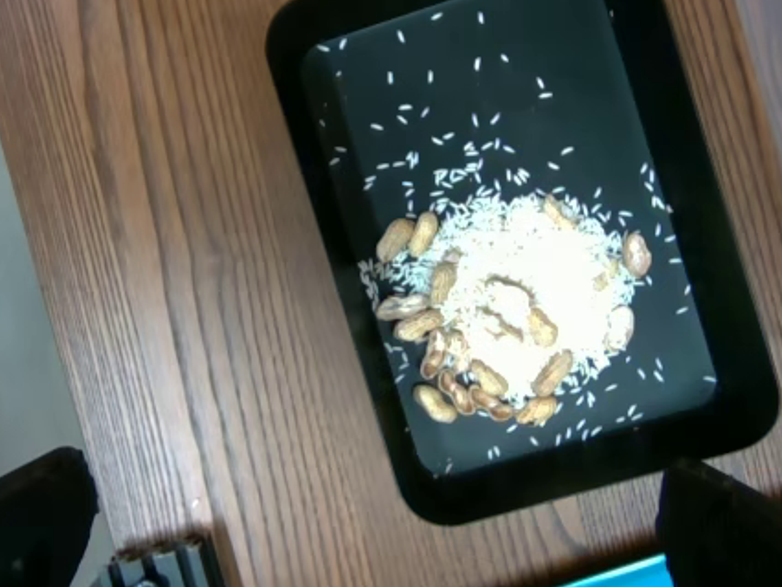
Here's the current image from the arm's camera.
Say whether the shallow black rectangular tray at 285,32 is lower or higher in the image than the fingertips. higher
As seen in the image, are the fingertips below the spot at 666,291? yes
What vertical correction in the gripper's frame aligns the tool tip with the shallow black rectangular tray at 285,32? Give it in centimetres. 4.8 up
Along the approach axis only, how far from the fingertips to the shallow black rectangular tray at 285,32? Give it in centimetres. 25.8
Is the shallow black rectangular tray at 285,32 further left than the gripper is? yes
